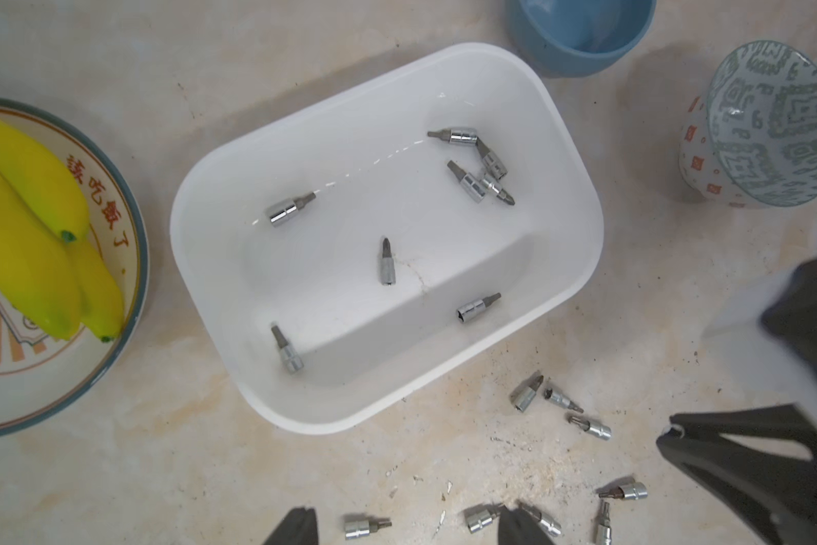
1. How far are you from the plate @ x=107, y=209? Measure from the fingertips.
approx 26.3 cm
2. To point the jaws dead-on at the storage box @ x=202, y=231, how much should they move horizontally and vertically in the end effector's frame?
left: 11.7 cm / up: 3.6 cm
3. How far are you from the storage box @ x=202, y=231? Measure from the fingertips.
approx 19.1 cm
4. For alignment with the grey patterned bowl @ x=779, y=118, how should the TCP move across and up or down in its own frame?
right: 31.0 cm / up: 9.7 cm
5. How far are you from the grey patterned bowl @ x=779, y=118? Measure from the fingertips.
approx 41.0 cm
